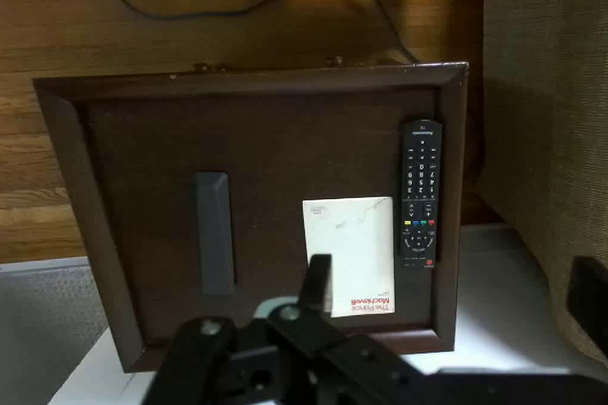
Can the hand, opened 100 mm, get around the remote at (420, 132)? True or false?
true
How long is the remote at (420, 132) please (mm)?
208
